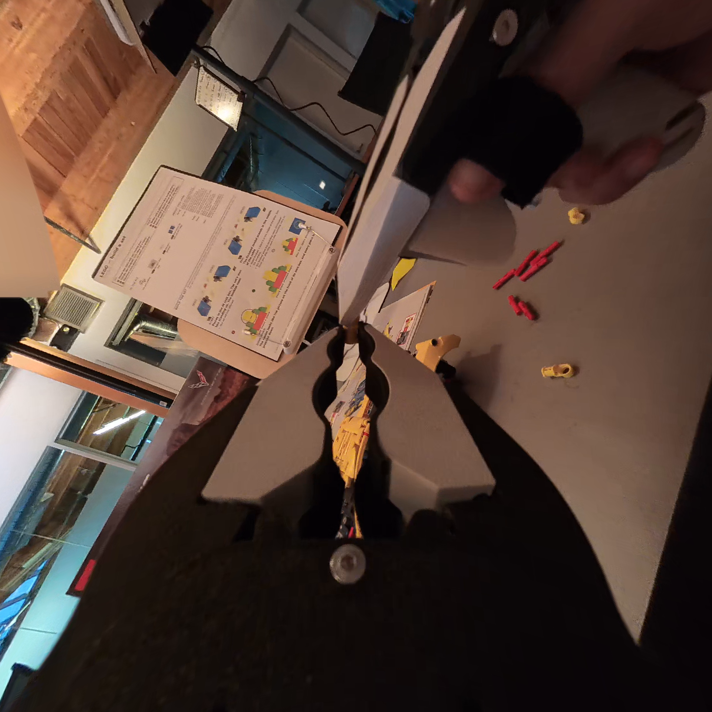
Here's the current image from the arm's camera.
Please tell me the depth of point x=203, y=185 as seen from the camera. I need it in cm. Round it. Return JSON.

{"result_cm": 62}

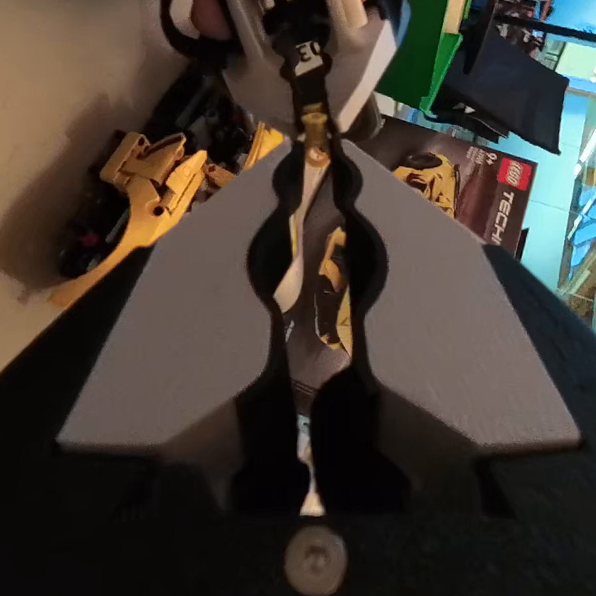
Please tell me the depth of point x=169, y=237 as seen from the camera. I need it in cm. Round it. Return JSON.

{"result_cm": 10}

